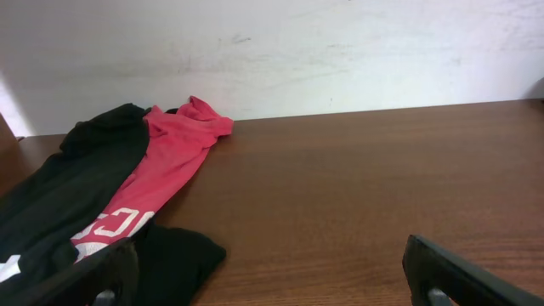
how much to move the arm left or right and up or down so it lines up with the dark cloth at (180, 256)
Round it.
Left 0.09 metres, then down 0.15 metres.
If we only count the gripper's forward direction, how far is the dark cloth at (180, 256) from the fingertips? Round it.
Roughly 0.14 metres.
